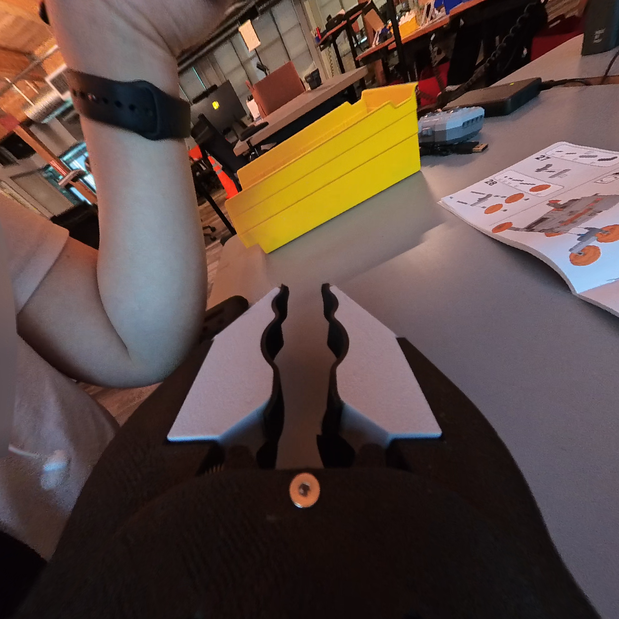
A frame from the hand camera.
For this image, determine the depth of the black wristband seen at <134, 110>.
~7 in
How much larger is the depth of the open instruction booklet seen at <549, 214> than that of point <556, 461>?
~3 in
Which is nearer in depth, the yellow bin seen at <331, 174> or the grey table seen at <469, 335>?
the grey table
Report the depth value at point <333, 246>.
~14 in
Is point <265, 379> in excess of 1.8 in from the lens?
yes
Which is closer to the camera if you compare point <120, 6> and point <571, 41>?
point <120, 6>
